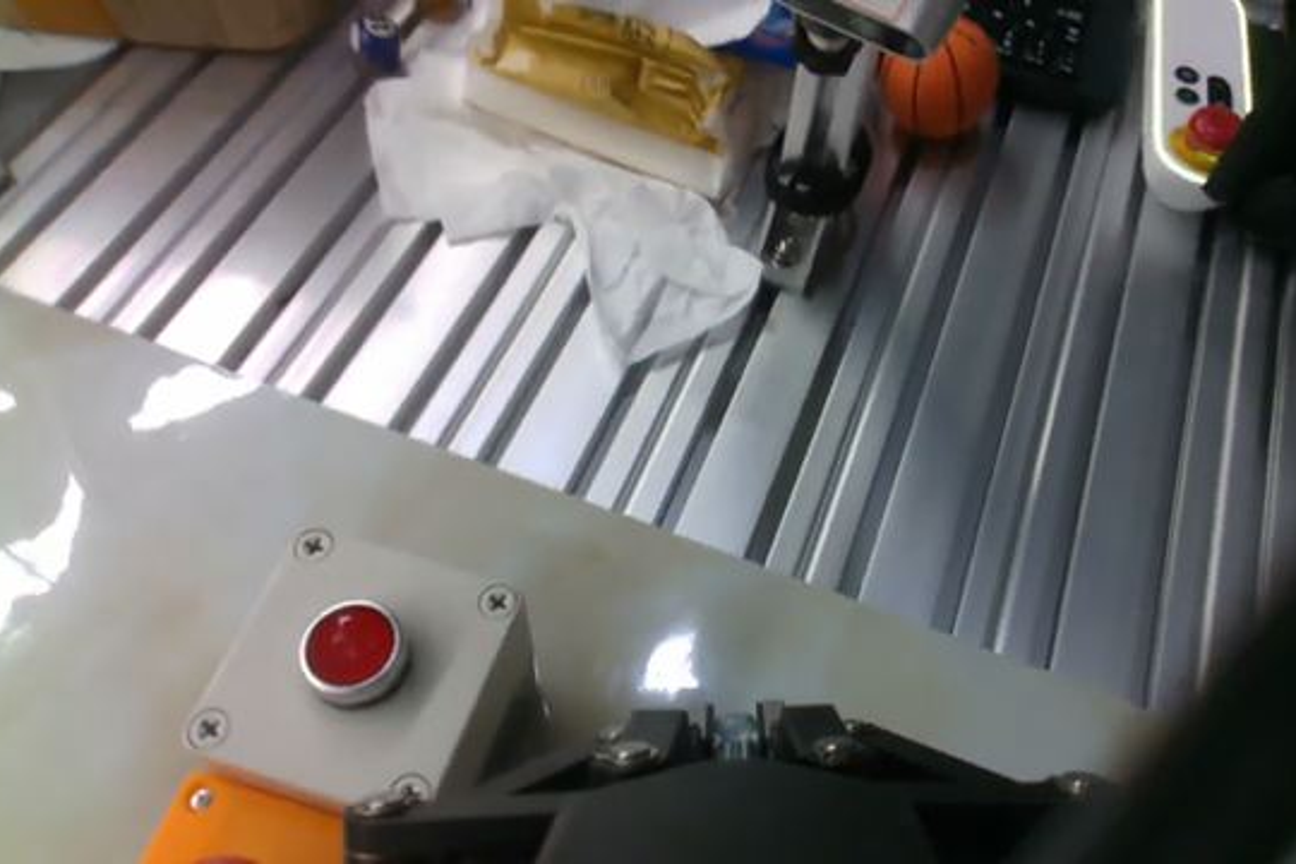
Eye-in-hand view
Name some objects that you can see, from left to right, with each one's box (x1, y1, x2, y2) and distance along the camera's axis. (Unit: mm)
- white tissue: [365, 53, 761, 362]; 503 mm
- yellow wipes package: [475, 0, 744, 156]; 511 mm
- orange mini basketball: [878, 19, 1001, 139]; 549 mm
- white remote control: [1142, 0, 1253, 211]; 574 mm

